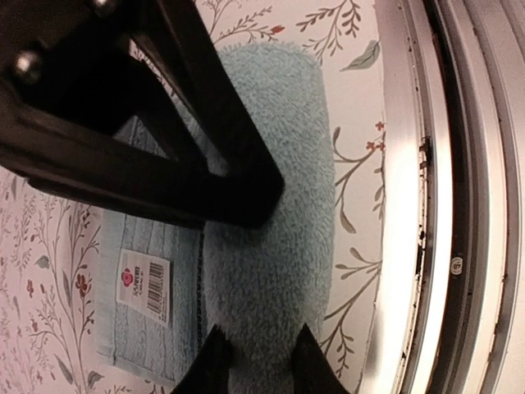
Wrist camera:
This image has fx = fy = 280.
claw tip to the towel at (x=268, y=274) distance: 2.6cm
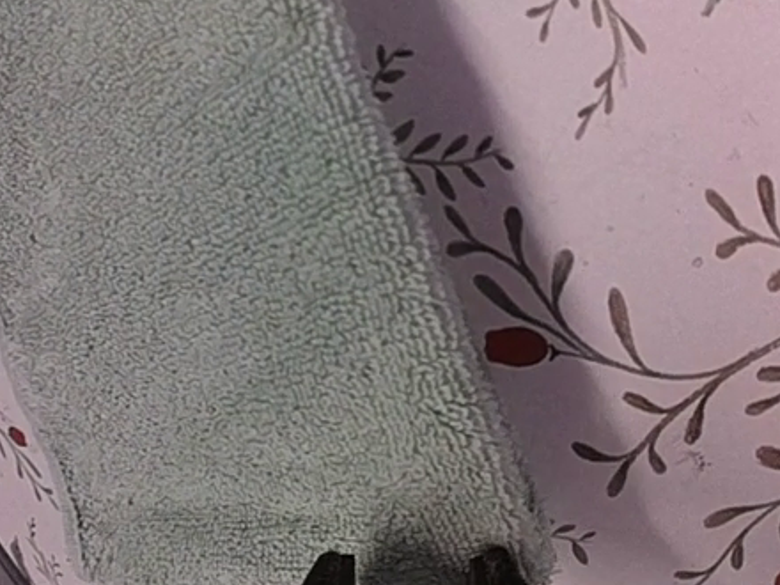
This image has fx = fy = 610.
claw tip to the towel at (x=252, y=389) distance: 4.7cm
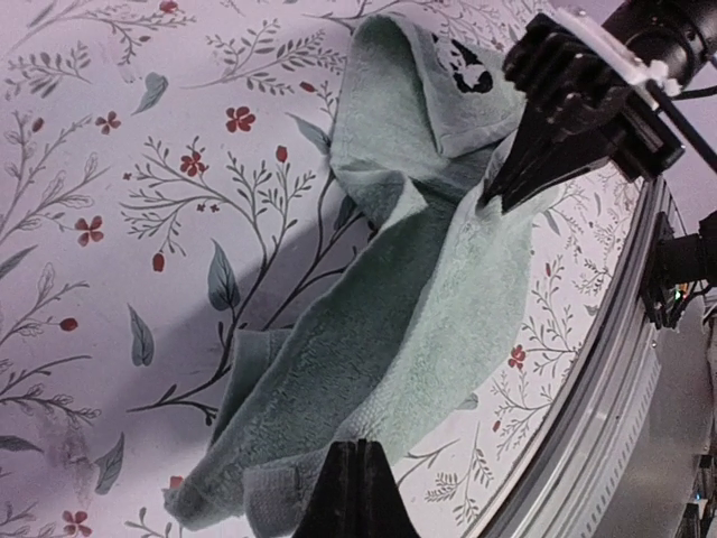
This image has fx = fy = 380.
claw tip to the towel at (x=429, y=107) distance: 21.0cm
